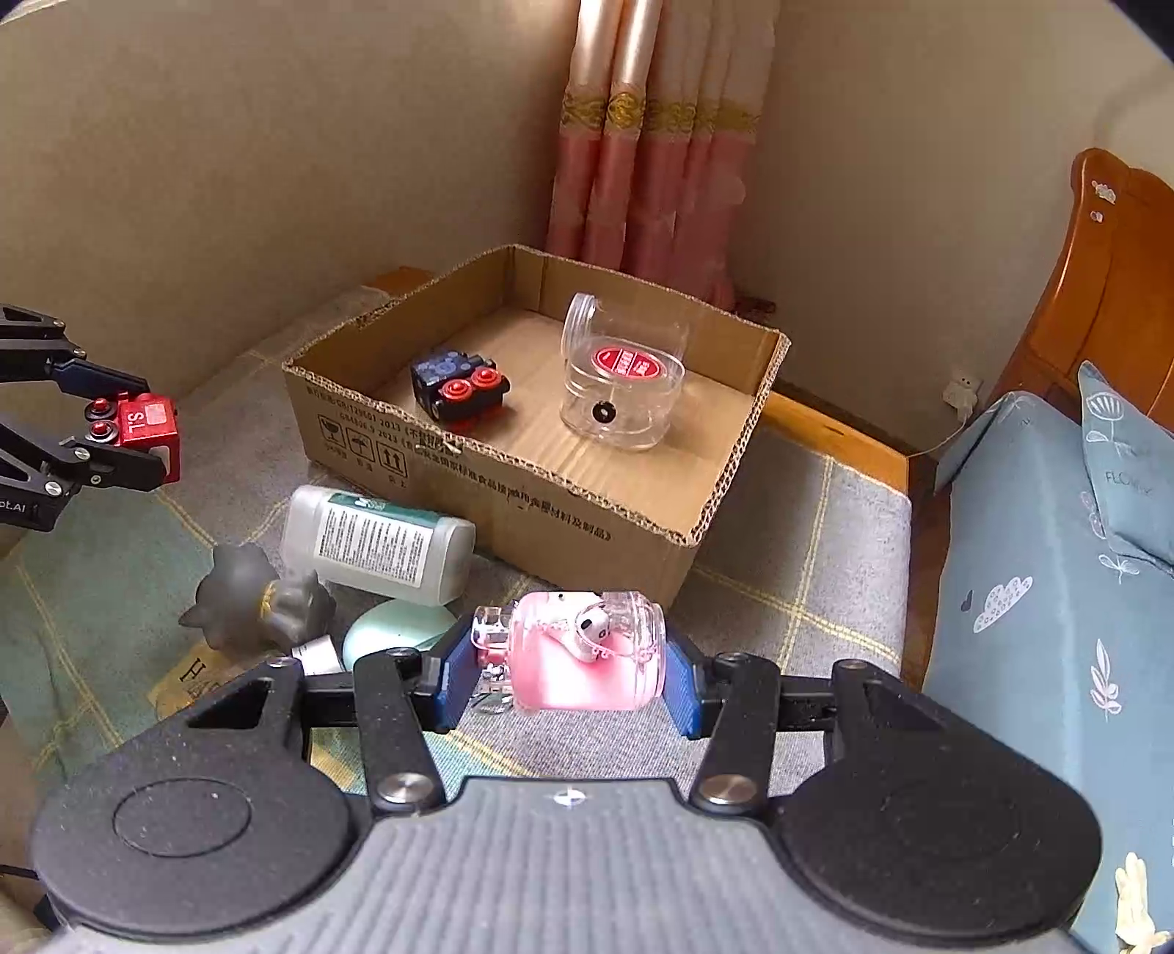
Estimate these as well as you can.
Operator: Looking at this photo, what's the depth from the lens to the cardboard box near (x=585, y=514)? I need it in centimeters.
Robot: Its depth is about 24.1 cm.
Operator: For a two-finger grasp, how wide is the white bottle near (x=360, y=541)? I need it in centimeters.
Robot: Around 4.2 cm, I'd say.
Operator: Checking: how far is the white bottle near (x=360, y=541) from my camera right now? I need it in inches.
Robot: Estimated at 9.2 in.
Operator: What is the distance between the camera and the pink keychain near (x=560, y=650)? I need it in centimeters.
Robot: Roughly 12.2 cm from the viewpoint.
